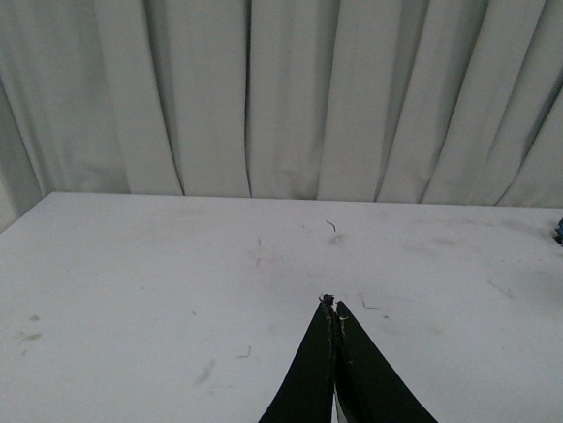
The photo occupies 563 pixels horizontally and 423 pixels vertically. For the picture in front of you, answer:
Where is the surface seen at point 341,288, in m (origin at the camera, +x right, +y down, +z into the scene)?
(0.079, 0.101, 0.505)

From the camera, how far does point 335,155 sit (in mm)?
640

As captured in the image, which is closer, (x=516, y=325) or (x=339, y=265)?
(x=516, y=325)

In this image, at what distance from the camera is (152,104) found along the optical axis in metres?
0.601

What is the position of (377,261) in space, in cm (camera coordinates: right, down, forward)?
(14.0, 7.3, 55.7)

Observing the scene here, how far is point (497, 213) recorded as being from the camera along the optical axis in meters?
0.682

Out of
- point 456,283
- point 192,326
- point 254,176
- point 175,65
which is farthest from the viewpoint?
point 254,176

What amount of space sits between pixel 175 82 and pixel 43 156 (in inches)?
11.37

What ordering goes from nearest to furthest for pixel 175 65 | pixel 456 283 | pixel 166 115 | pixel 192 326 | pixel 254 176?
pixel 192 326
pixel 456 283
pixel 175 65
pixel 166 115
pixel 254 176

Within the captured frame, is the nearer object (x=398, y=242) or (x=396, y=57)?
(x=396, y=57)

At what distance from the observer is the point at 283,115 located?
61.0 cm

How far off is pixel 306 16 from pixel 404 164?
28.2cm

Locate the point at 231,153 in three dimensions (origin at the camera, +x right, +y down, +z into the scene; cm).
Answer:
(-8.4, -9.6, 65.0)

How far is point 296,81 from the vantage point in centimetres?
57.9

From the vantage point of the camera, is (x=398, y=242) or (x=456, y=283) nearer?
(x=456, y=283)

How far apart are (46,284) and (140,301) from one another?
0.133m

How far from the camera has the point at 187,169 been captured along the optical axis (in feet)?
2.222

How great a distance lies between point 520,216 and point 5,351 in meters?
0.778

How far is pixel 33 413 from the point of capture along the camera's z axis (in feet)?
1.147

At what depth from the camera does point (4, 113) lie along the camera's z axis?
24.39 inches

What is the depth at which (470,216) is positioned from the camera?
2.198ft

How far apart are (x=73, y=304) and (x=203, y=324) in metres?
0.167

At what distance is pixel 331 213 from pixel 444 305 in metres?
0.251
